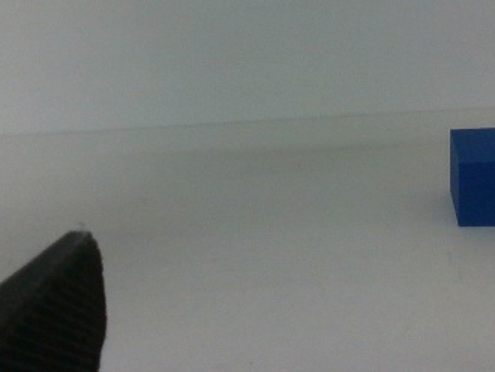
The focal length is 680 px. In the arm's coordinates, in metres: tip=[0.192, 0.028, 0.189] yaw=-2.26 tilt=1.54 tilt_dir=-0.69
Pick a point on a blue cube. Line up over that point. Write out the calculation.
Blue cube: pixel (492, 176)
Spot straight below the gripper: below the image
Gap right in the image ≈ 0.127 m
Gap up in the image ≈ 0.298 m
Image right, in the arm's axes = (cos(yaw), sin(yaw)) = (cos(-2.26), sin(-2.26)) = (-0.636, -0.772)
Image up, in the arm's axes = (-sin(yaw), cos(yaw)) = (0.772, -0.636)
Move = gap right × image right + gap up × image up = 0.127 × (-0.636, -0.772) + 0.298 × (0.772, -0.636) = (0.149, -0.288) m
Target = tip + move = (0.192, 0.028) + (0.149, -0.288) = (0.341, -0.260) m
Length of the move = √(0.149² + (-0.288)²) = 0.324 m
Lined up to begin with (within 0.02 m)? 0.324 ≥ 0.02, so no
